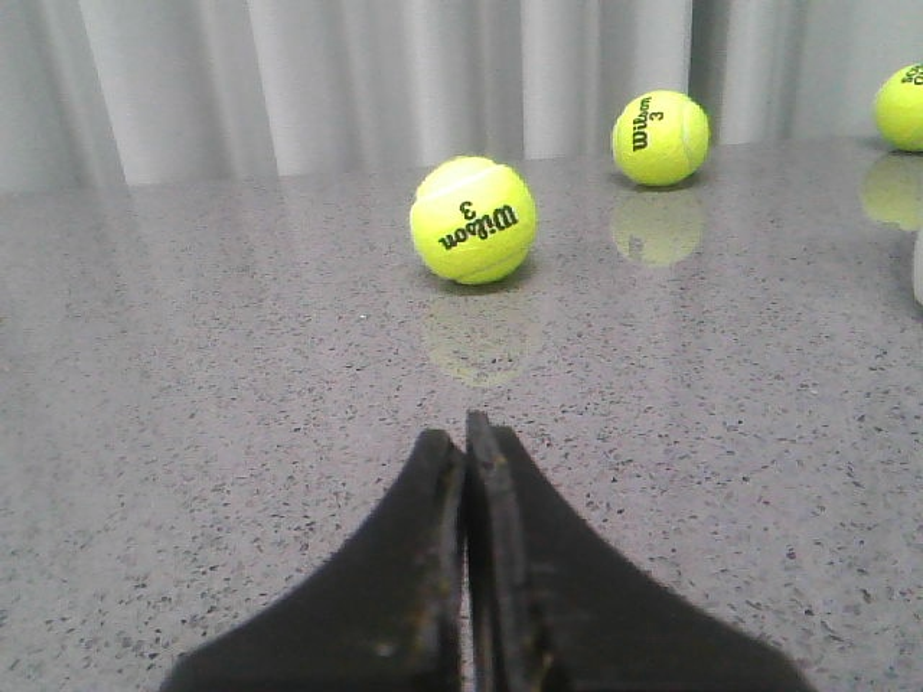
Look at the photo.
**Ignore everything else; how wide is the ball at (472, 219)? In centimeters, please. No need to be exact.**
About 7 cm across.

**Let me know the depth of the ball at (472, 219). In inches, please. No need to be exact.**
Somewhere near 14 in.

